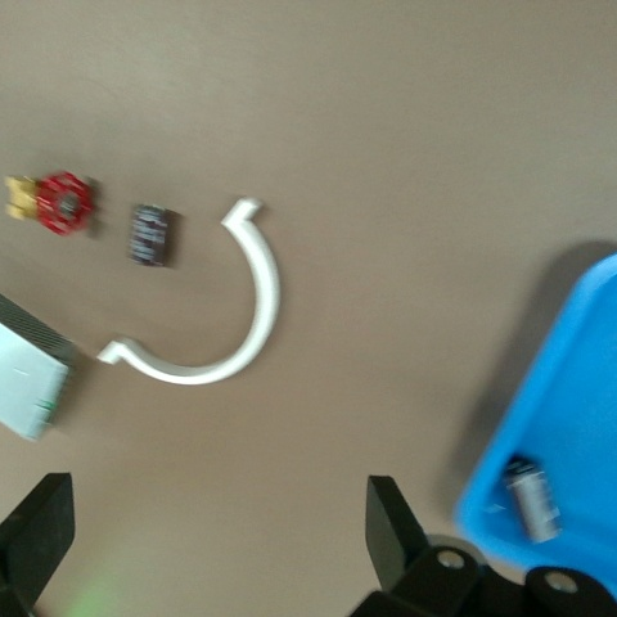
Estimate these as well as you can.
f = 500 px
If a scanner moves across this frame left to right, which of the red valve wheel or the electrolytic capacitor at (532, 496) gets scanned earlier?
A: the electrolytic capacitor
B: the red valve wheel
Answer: B: the red valve wheel
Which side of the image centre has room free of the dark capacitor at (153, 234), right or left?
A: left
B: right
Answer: B: right
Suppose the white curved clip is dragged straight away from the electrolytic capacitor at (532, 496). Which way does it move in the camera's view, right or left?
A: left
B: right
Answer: A: left
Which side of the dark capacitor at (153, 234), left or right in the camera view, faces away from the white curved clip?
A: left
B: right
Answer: A: left
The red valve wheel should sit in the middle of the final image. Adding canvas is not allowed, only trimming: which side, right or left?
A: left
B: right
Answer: B: right
